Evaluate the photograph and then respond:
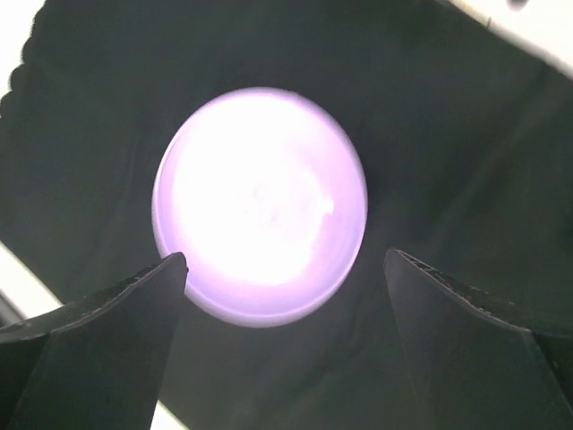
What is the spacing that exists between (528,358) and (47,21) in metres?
0.530

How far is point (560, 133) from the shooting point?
9.71 inches

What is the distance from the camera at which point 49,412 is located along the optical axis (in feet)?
0.224

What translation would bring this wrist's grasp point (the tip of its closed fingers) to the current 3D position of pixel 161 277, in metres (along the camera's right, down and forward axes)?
(-0.043, 0.003, -0.026)

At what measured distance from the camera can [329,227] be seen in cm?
29.7

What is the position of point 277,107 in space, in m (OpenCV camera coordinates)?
(-0.009, -0.096, 0.297)

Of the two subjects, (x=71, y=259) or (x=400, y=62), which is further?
(x=71, y=259)

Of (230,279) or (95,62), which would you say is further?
(95,62)

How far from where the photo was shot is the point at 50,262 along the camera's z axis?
0.418 meters

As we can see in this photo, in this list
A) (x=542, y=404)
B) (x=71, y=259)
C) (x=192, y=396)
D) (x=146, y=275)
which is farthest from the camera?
(x=71, y=259)

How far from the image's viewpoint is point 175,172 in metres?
0.332

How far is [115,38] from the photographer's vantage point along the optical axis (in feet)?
1.211

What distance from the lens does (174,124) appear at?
1.150ft

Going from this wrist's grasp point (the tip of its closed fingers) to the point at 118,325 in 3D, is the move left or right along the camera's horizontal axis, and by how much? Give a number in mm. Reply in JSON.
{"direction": "left", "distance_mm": 43}

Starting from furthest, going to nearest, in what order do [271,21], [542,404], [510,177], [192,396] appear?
[192,396] > [271,21] > [510,177] > [542,404]

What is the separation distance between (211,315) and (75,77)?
0.306m

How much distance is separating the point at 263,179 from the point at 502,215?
19.6cm

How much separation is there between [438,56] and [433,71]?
0.036 ft

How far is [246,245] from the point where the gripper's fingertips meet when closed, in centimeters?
18.2

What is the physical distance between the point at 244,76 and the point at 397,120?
14.5 centimetres

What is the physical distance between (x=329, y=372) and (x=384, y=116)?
0.742ft

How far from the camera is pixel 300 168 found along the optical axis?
0.306 metres

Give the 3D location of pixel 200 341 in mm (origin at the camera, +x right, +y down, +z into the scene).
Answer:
(-88, 124, 354)

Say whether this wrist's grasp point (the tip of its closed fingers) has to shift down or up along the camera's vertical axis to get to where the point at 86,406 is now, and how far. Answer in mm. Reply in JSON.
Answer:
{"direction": "down", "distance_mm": 24}

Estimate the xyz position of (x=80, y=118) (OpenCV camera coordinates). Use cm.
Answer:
(-23.4, -11.4, 39.0)

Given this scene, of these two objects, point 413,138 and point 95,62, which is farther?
point 95,62

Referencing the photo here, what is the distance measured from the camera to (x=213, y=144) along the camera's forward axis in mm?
327
